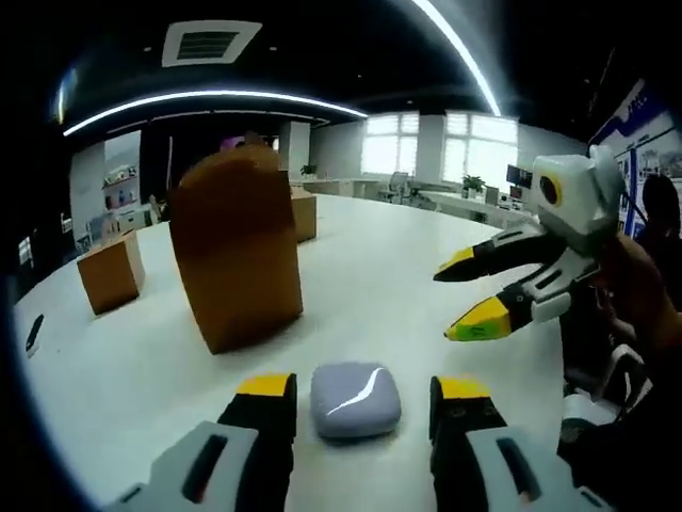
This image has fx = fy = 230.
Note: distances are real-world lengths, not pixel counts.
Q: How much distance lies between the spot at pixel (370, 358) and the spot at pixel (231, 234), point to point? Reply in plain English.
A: It comes to 0.135m.
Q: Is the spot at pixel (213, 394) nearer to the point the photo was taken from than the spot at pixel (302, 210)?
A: yep
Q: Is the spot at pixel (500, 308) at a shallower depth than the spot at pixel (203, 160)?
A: nope
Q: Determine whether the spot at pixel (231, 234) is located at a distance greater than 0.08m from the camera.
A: yep
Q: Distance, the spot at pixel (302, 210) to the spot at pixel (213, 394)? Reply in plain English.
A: It's about 0.334m.
